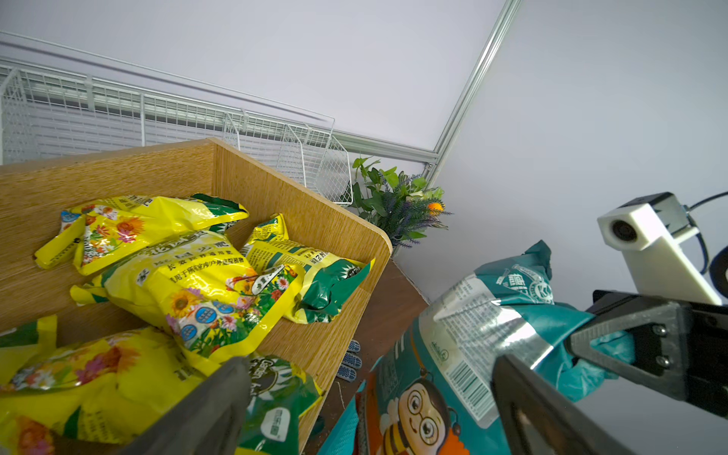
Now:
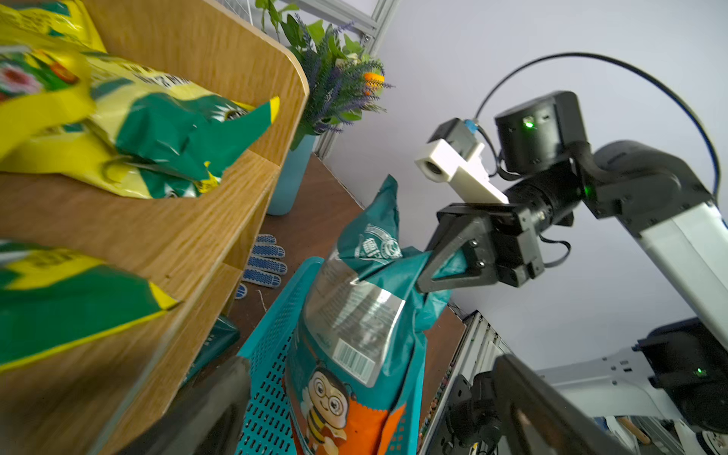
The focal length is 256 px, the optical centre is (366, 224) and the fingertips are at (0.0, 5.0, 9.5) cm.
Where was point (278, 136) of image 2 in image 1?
[371, 276]
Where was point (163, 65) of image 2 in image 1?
[312, 239]
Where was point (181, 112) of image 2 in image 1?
[329, 277]
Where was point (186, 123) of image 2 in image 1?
[331, 283]
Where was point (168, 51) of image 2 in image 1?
[317, 233]
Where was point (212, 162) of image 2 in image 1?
[338, 301]
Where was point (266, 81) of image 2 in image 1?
[367, 247]
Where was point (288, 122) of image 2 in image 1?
[379, 268]
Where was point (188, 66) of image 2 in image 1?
[325, 240]
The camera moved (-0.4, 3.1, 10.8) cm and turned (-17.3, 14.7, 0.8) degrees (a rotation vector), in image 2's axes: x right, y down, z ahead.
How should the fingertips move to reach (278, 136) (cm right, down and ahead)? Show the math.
Same point in image 1: (371, 276)
Lens distortion: small, but non-square pixels can throw off triangulation
Depth ≈ 20.7 cm
Right of the camera ≈ -7.1 cm
Down from the camera ≈ -6.7 cm
From the fingertips = (right, down, depth) - fingertips = (-7.1, -6.7, 20.7) - (0.0, 5.0, 9.5) = (-7.1, -11.7, 11.2) cm
Would the fingertips close on that exact spot? no
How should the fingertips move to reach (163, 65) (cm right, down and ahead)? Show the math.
Same point in image 1: (312, 239)
Lens distortion: small, but non-square pixels can throw off triangulation
Depth ≈ 17.7 cm
Right of the camera ≈ -14.1 cm
Down from the camera ≈ -10.3 cm
From the fingertips = (right, down, depth) - fingertips = (-14.1, -10.3, 17.7) - (0.0, 5.0, 9.5) = (-14.1, -15.3, 8.2) cm
Would the fingertips close on that exact spot? no
